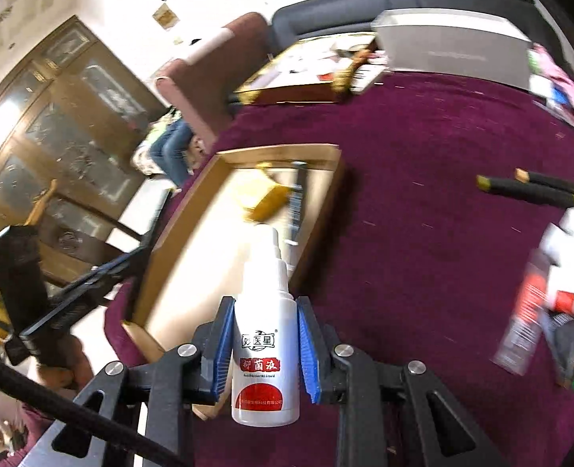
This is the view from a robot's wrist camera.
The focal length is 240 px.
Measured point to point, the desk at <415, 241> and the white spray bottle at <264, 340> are 171 mm apart.
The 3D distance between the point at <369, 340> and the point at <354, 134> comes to 257 mm.
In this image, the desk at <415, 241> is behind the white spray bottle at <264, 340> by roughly 110 mm.
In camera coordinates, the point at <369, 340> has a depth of 176 mm.
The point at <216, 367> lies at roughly 69 mm from the camera.
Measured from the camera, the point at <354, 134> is 307 mm away.
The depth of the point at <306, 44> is 490 mm.
